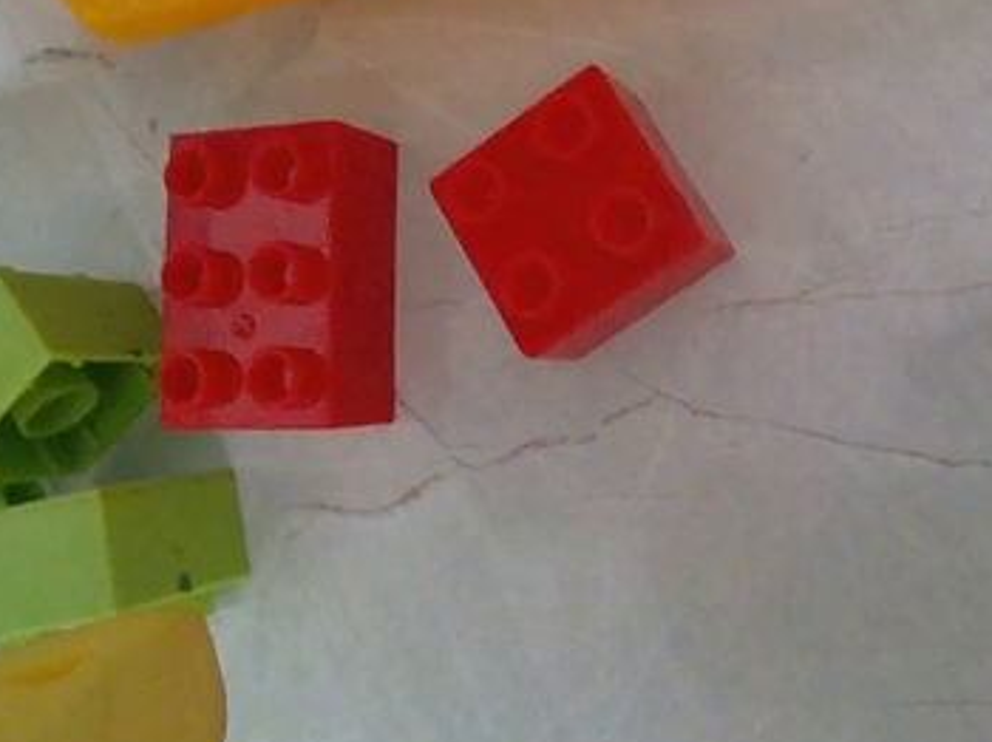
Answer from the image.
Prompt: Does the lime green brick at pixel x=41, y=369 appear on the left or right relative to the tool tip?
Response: left

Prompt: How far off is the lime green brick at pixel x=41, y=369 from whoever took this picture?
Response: 16.9cm

